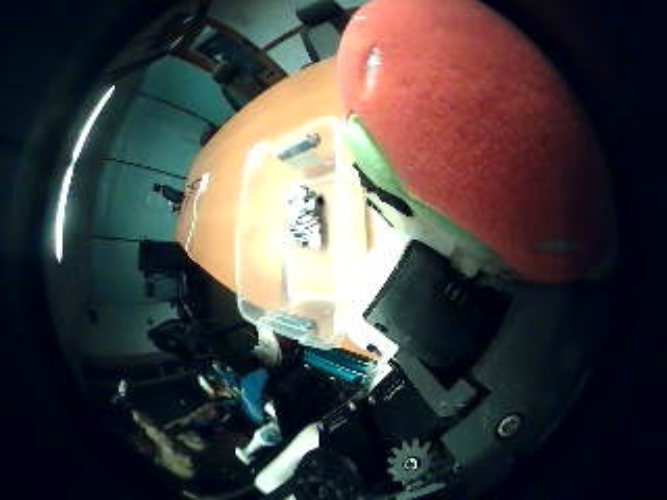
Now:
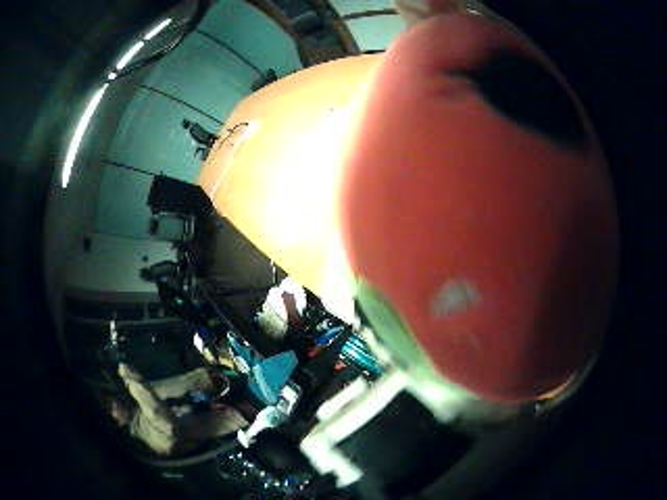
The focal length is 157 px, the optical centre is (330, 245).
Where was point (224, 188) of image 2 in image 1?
[194, 239]
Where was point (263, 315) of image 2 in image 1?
[259, 348]
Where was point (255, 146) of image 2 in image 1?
[208, 197]
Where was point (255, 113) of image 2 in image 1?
[205, 166]
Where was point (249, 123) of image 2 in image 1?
[202, 177]
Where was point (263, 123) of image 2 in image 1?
[212, 174]
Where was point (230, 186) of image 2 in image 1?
[198, 236]
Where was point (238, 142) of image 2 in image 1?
[197, 196]
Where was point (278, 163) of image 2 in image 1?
[224, 207]
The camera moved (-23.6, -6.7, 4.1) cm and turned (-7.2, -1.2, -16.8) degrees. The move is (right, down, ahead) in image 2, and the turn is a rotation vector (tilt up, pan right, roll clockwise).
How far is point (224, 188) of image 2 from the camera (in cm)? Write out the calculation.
Match in image 1: (194, 239)
Lens distortion: too large to triangulate
Estimated depth ≈ 101.3 cm
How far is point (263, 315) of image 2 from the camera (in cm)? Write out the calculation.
Match in image 1: (259, 348)
Lens distortion: too large to triangulate
Estimated depth ≈ 117.9 cm
